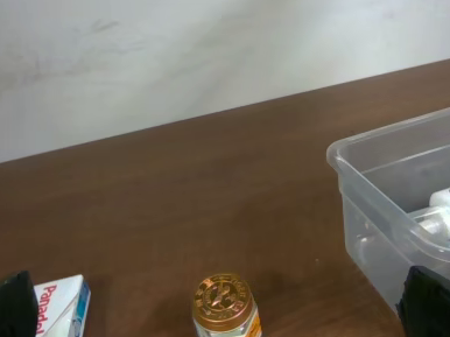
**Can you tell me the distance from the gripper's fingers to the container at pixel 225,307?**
approximately 15.4 cm

